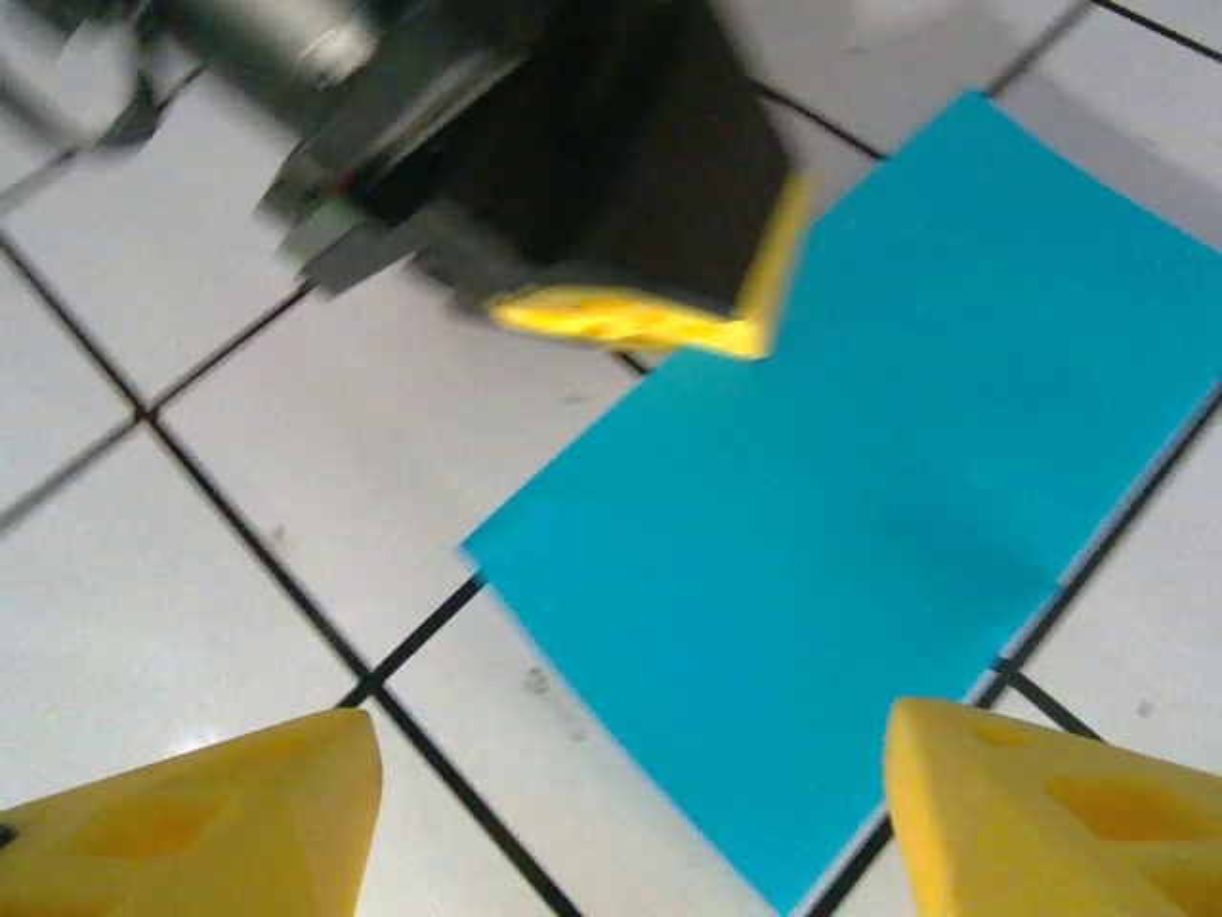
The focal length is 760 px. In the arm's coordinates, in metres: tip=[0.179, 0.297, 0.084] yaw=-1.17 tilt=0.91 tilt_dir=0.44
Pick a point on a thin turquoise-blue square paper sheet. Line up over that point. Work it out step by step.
Thin turquoise-blue square paper sheet: pixel (787, 543)
Spot straight below the gripper: (647, 778)
Gap right in the picture ~ 0.034 m
Gap up in the picture ~ 0.049 m
Picture right, in the arm's axes = (cos(yaw), sin(yaw)) = (cos(-1.17), sin(-1.17)) = (0.390, -0.921)
Picture up, in the arm's axes = (-sin(yaw), cos(yaw)) = (0.921, 0.390)
Move = gap right * picture right + gap up * picture up = 0.034 * (0.390, -0.921) + 0.049 * (0.921, 0.390) = (0.058, -0.012) m
Goal = tip + move = (0.179, 0.297) + (0.058, -0.012) = (0.237, 0.285) m
Distance to move = sqrt(0.058**2 + (-0.012)**2) = 0.059 m
Lined up before the move (within 0.02 m)? 0.059 >= 0.02, so no
